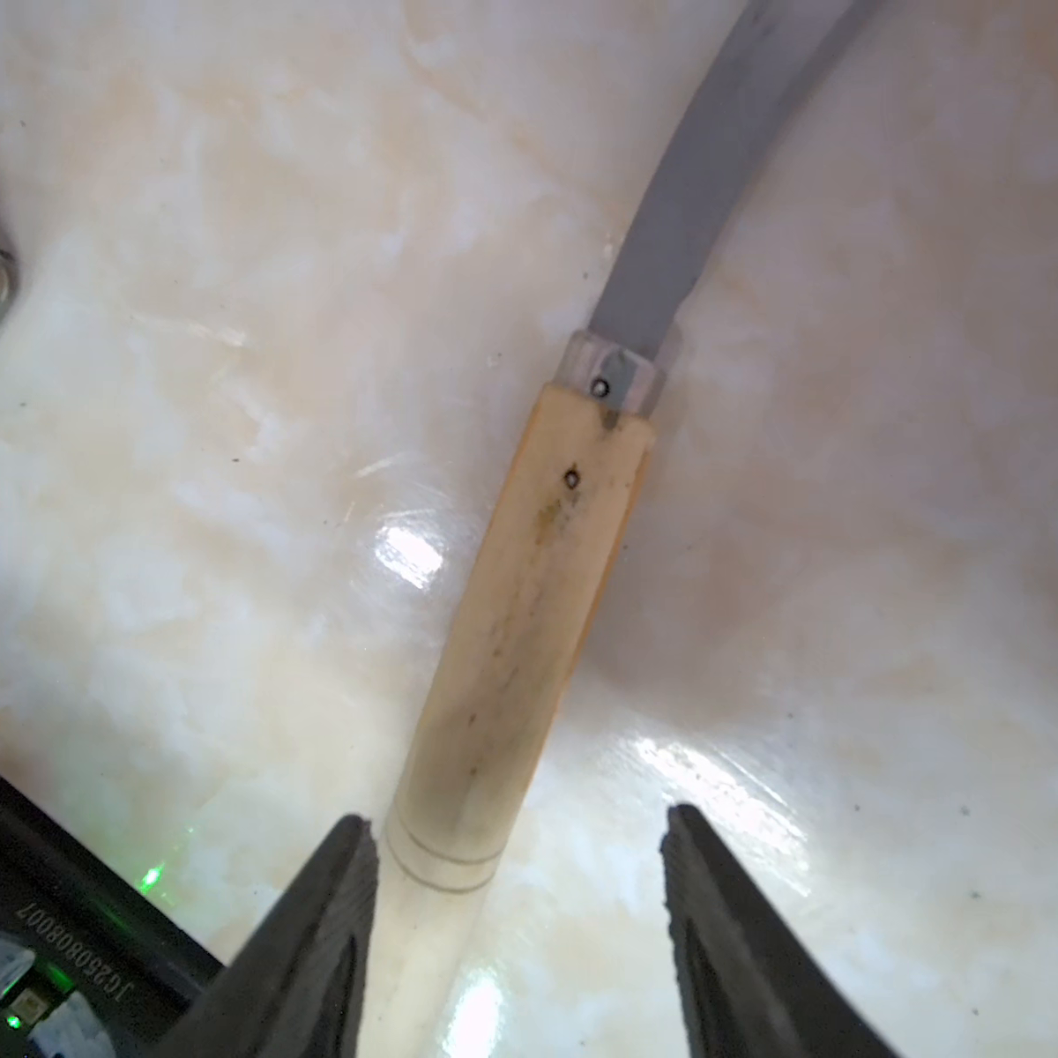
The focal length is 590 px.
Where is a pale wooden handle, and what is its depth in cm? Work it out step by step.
Location: (572, 482)
Endpoints: (425, 881), (601, 405)
Size in pixels = √((601 - 425)² + (881 - 405)²) = 507 px
Actual size ≈ 8.1 cm
Depth = focal length · actual size / size in pixels = 590 · 8.1 / 507 = 9.4 cm
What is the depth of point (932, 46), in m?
0.089
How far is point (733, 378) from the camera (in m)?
0.101
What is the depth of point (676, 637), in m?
0.110
